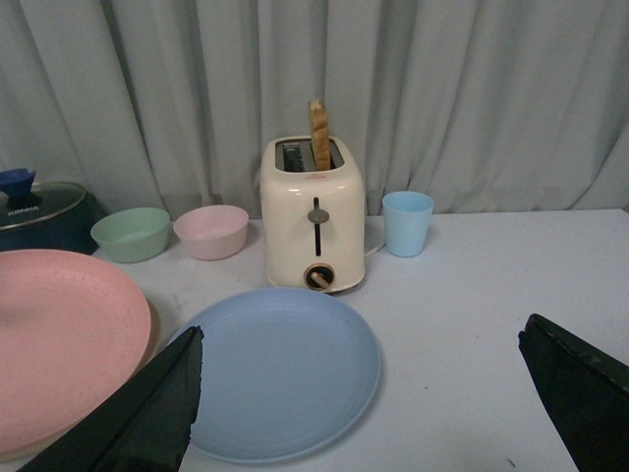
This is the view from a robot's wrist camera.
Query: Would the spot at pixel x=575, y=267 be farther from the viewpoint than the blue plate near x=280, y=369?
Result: Yes.
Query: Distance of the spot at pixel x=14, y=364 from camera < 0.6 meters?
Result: Yes.
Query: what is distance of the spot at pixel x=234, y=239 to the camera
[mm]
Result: ~607 millimeters.
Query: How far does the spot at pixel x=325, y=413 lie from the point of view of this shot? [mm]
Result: ~368 millimeters.
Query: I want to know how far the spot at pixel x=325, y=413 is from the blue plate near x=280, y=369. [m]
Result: ~0.072 meters.
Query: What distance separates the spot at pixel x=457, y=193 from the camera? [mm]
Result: ~700 millimeters.
